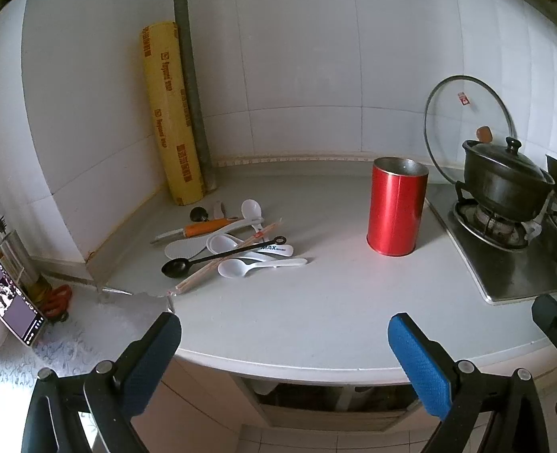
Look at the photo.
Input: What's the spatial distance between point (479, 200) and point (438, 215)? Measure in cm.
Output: 9.3 cm
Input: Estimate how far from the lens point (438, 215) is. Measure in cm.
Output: 41.3 cm
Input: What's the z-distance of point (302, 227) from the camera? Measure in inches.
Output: 16.7 in
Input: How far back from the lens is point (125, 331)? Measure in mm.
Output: 258 mm
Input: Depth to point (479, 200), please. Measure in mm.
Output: 340 mm
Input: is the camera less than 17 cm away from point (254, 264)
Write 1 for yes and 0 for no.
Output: 0
